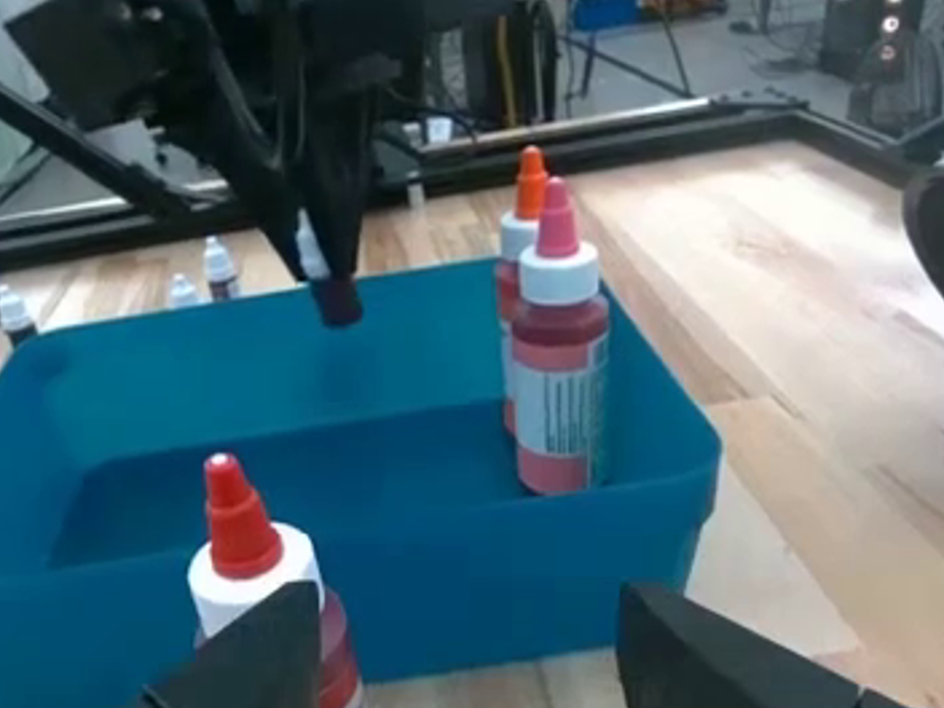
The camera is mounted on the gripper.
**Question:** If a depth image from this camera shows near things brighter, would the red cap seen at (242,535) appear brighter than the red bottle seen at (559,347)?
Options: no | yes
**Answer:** yes

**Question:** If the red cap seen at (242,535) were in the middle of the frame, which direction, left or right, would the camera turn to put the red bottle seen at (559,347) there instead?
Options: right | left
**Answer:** right

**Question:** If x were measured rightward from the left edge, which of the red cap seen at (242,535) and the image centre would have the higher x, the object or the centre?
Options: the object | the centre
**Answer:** the centre

